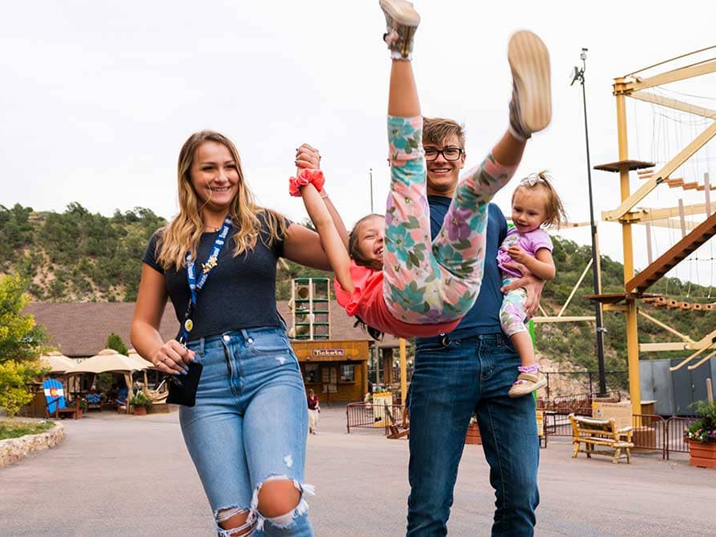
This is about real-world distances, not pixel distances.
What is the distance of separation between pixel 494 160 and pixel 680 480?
42.1 ft

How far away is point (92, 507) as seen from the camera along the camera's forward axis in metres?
8.62

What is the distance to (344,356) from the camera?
43535 mm

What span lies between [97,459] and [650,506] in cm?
1035

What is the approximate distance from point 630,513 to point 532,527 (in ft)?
14.8

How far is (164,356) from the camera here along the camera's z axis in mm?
3293

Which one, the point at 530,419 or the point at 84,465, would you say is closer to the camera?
the point at 530,419

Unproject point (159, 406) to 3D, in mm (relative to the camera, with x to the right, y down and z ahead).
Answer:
(-8958, 6201, 39171)

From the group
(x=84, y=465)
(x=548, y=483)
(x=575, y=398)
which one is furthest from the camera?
(x=575, y=398)

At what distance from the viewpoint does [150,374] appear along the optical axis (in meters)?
49.6

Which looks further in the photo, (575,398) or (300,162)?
(575,398)

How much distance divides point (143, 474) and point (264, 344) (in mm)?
9355

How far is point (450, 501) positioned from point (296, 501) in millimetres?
843

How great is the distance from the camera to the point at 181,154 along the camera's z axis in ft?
12.2

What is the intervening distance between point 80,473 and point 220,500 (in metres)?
10.2

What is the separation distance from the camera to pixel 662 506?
8267mm

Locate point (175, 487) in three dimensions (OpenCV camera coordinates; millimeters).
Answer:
(-2128, 2561, 10167)

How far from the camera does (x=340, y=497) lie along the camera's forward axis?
8.92 m

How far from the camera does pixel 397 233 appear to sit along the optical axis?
2621mm

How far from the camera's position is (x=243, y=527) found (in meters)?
3.17

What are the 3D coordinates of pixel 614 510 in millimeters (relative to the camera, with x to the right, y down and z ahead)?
(2286, 2157, 7719)

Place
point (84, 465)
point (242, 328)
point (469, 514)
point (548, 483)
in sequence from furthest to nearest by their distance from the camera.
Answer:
point (84, 465) → point (548, 483) → point (469, 514) → point (242, 328)
